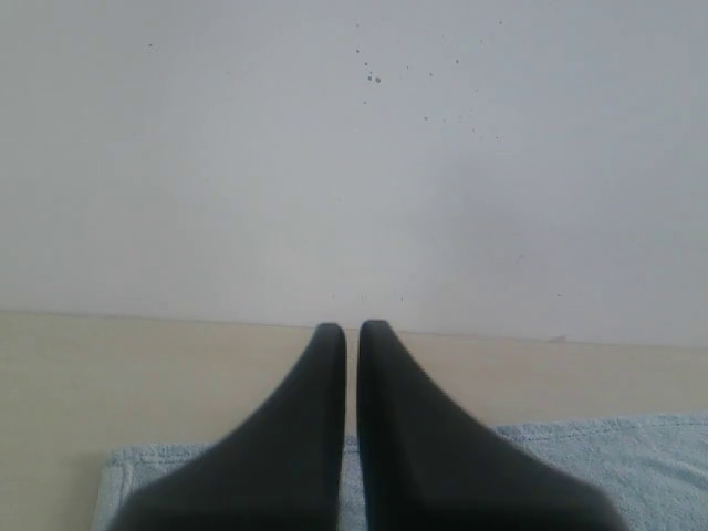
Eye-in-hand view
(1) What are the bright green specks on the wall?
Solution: The specks are dark, not green.
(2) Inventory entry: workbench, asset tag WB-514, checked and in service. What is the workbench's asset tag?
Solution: WB-514
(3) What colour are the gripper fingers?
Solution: The gripper fingers are black.
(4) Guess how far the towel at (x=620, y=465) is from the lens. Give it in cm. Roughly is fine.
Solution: 49cm
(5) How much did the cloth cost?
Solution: Can't tell from the photo.
